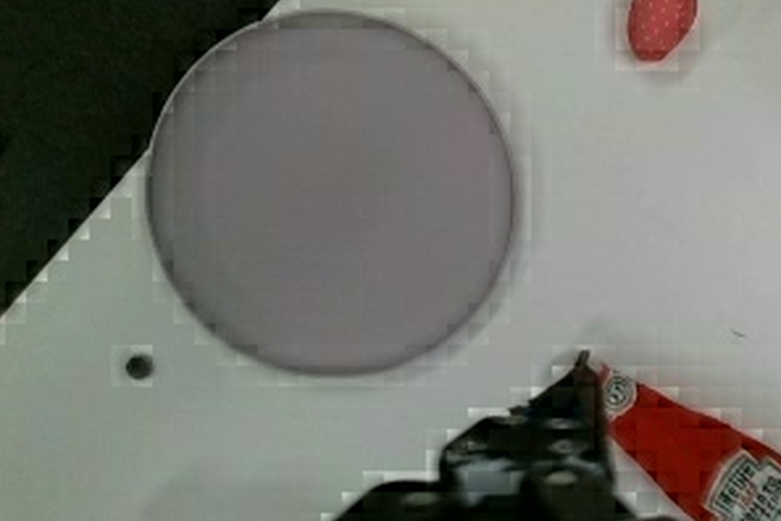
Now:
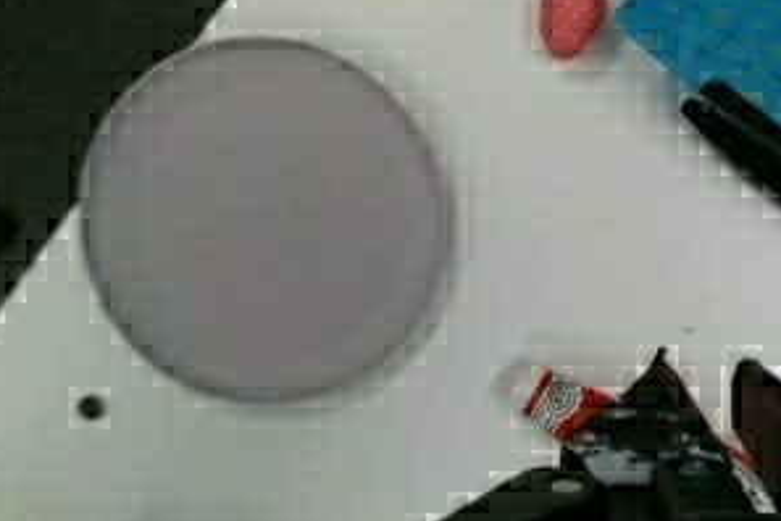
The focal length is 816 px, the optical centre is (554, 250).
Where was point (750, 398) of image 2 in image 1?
on the gripper
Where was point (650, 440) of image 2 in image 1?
on the gripper
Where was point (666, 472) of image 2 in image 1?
on the gripper
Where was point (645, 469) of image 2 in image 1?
on the gripper
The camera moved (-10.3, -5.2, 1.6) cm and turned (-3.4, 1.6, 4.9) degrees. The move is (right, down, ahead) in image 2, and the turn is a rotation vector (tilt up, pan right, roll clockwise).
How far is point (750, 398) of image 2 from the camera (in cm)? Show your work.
In image 1: it moves with the camera, so can't triangulate
Depth: about 15.7 cm
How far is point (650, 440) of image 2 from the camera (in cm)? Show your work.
In image 1: it moves with the camera, so can't triangulate
Depth: about 12.6 cm
